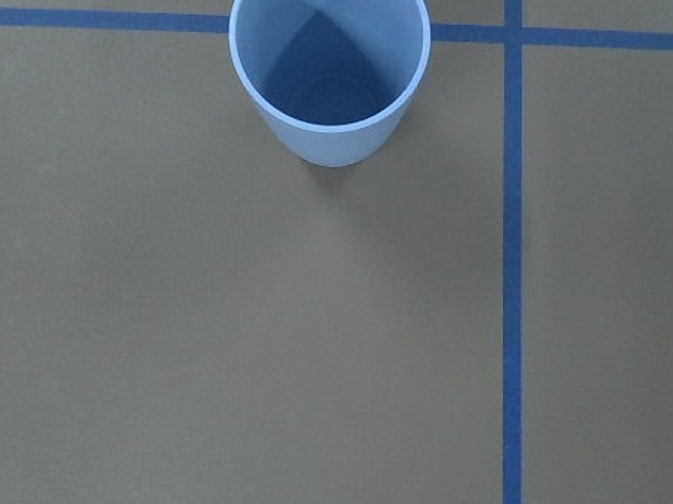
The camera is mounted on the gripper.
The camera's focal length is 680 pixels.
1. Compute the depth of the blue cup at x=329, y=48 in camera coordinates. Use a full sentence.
The image puts the blue cup at x=329, y=48 at a depth of 35cm.
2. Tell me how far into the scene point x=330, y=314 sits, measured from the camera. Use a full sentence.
The camera is separated from point x=330, y=314 by 37cm.
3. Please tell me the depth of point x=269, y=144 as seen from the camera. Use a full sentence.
From the lens, point x=269, y=144 is about 38cm away.
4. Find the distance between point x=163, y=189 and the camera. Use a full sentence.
The camera depth at point x=163, y=189 is 37cm.
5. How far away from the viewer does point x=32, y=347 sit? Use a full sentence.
Point x=32, y=347 has a depth from the camera of 37cm.
